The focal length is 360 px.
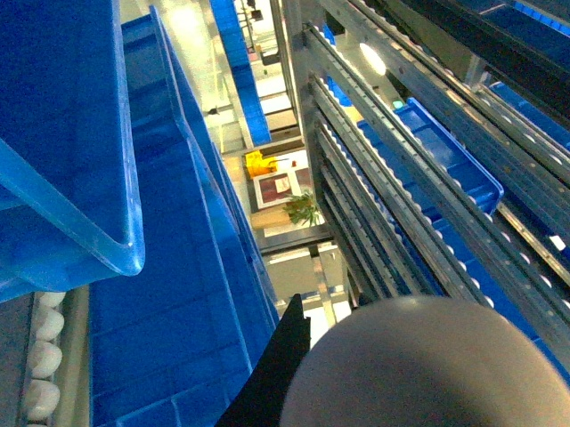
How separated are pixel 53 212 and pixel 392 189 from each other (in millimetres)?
694

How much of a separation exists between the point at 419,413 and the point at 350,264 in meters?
1.214

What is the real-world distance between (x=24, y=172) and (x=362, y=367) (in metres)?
0.106

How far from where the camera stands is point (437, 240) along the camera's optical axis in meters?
0.659

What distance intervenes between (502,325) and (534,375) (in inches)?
0.50

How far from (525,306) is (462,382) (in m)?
0.441

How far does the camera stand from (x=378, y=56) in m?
0.566

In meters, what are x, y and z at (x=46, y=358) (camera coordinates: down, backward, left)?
(0.123, -0.314, 0.218)

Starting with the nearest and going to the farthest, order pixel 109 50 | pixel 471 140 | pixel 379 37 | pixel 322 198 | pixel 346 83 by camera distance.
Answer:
pixel 109 50
pixel 471 140
pixel 379 37
pixel 346 83
pixel 322 198

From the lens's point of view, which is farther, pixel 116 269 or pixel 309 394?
pixel 116 269

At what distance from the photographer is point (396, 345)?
0.081m

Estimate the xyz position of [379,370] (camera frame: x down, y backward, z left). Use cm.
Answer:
(3.3, -7.9, -1.9)

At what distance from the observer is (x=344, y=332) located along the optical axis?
0.090 meters

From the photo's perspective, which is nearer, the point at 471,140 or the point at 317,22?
the point at 471,140

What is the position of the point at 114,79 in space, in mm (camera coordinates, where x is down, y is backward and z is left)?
(-94, -234, 118)

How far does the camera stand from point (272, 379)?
0.328 feet

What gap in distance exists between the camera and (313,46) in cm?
83.8

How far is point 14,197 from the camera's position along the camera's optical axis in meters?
0.102

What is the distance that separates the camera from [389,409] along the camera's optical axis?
73 mm

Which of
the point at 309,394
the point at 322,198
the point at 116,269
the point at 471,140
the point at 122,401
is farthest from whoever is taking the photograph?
the point at 322,198

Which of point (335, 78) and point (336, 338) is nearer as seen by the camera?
point (336, 338)

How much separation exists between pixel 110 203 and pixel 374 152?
70.6cm

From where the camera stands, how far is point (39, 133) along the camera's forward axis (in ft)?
0.694
